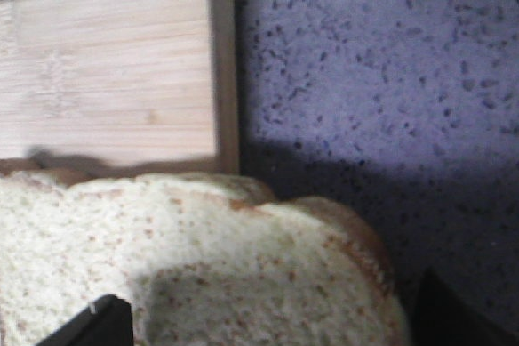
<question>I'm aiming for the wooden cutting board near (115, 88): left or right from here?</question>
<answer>left</answer>
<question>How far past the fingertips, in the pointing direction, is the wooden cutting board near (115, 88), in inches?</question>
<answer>2.1 inches</answer>
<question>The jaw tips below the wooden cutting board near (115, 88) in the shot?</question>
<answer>yes</answer>
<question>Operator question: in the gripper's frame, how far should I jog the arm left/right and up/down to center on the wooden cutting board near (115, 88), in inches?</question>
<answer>left: 2.1 inches and up: 2.2 inches</answer>
